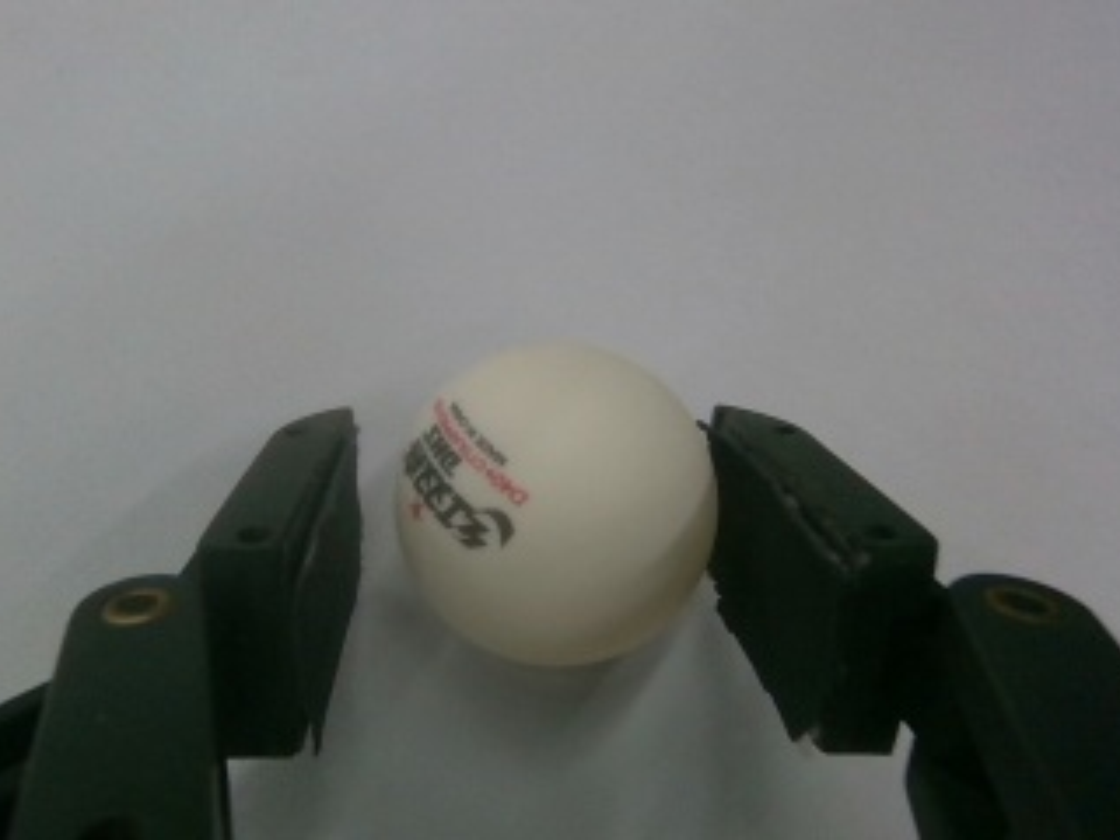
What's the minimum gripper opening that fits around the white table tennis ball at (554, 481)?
32 mm.
